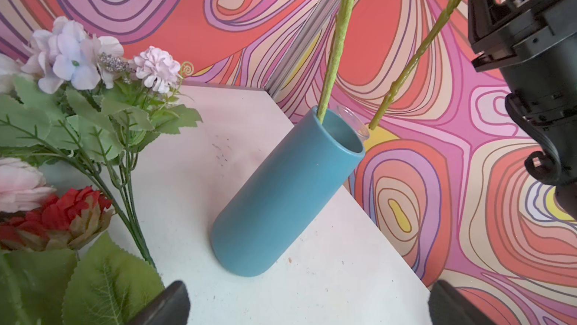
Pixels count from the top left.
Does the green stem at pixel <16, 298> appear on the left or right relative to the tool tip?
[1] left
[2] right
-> [1]
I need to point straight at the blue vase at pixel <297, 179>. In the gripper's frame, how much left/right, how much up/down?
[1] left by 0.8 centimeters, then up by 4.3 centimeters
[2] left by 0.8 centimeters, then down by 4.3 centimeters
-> [2]
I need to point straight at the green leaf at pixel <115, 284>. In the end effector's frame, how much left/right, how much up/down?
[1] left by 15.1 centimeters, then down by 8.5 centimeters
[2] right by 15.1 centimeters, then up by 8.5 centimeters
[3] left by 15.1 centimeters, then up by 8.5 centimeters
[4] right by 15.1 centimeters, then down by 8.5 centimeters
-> [1]
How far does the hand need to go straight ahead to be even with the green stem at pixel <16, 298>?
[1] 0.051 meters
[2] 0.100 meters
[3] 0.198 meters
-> [1]
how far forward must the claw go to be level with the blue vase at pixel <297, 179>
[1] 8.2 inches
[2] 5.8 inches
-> [2]
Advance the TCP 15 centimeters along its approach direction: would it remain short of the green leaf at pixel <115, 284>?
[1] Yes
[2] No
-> [2]
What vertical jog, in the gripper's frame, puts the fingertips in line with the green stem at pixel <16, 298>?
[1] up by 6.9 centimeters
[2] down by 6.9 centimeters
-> [2]
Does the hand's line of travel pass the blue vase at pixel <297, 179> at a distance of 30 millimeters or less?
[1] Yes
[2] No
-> [2]
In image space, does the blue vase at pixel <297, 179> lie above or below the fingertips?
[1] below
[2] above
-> [2]
